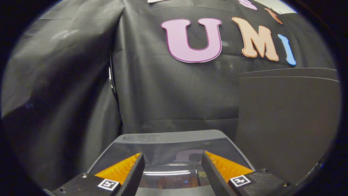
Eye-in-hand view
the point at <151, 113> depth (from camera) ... 0.432 m.
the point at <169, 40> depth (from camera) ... 0.415 m.
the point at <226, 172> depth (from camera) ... 0.077 m.
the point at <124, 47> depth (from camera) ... 0.413 m.
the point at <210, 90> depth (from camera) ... 0.424 m.
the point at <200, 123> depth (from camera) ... 0.431 m.
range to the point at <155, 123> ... 0.432 m.
